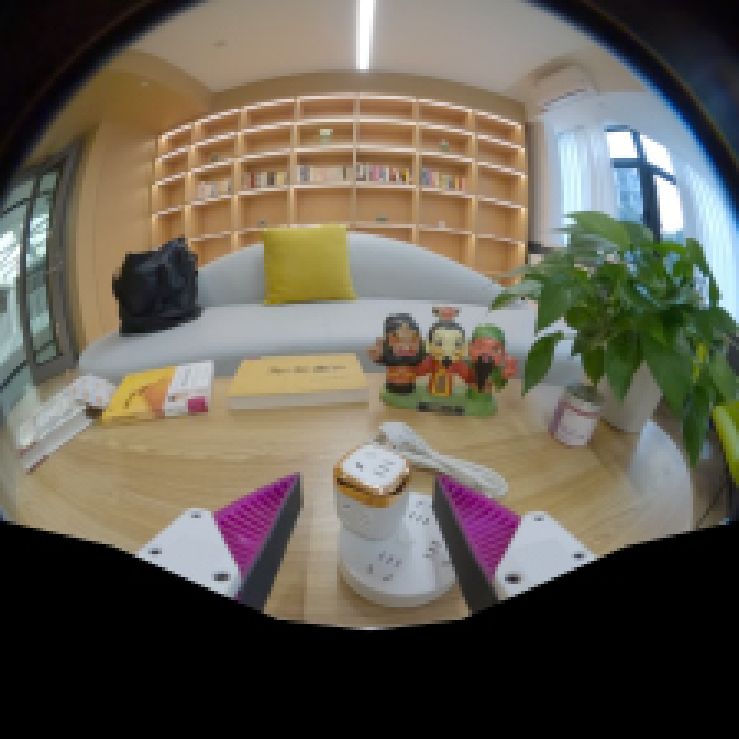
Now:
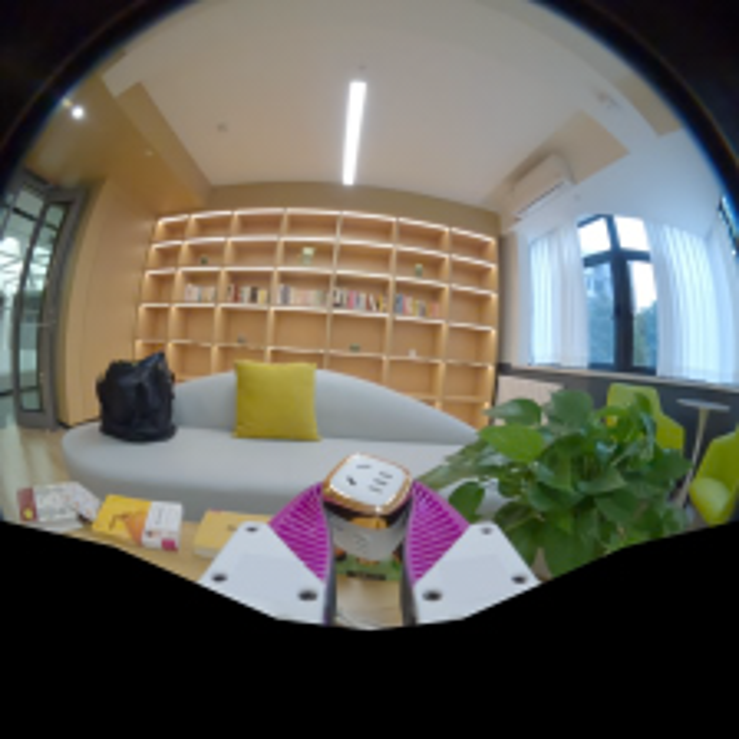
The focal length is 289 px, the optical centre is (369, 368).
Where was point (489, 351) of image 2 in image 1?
[520, 228]
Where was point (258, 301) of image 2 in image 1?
[277, 184]
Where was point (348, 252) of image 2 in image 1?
[368, 130]
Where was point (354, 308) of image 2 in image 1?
[379, 181]
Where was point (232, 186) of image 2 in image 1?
[237, 89]
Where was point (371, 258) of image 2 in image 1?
[393, 136]
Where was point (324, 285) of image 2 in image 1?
[346, 161]
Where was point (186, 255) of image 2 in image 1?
[195, 158]
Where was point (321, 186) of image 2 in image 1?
[334, 74]
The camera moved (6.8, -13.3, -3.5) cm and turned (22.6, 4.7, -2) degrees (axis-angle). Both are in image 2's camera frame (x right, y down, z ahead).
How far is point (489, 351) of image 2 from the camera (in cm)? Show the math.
Same point in image 1: (520, 228)
Lens distortion: too large to triangulate
Depth by eye ≈ 288.9 cm
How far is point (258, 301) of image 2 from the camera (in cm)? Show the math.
Same point in image 1: (277, 184)
Lens distortion: too large to triangulate
Depth by eye ≈ 265.5 cm
